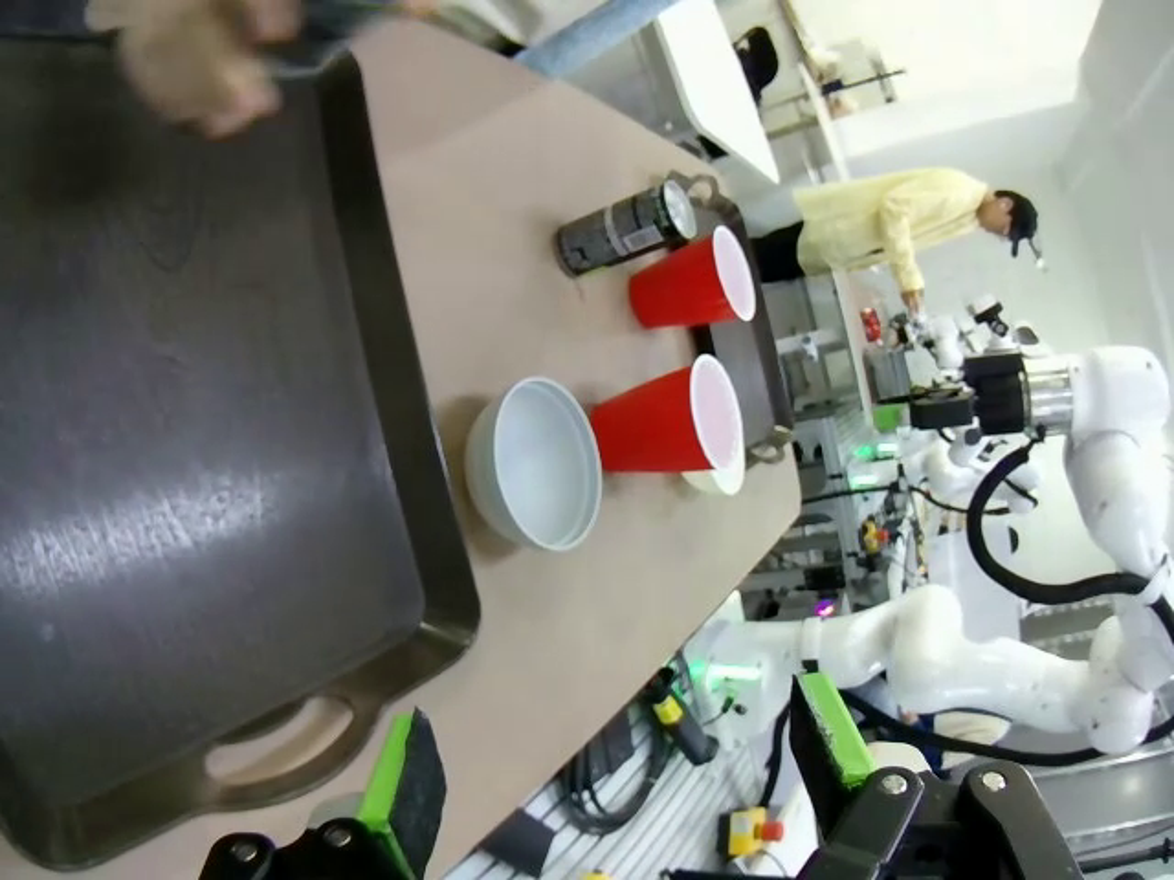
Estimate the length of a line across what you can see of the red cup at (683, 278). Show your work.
Physical size: about 11.7 cm
Edge pixels: (630, 284), (750, 271)
Size in pixels = sqrt((750 - 630)^2 + (284 - 271)^2) = 121 px
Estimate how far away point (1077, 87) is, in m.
2.716
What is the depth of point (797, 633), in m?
0.956
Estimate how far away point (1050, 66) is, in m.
2.748
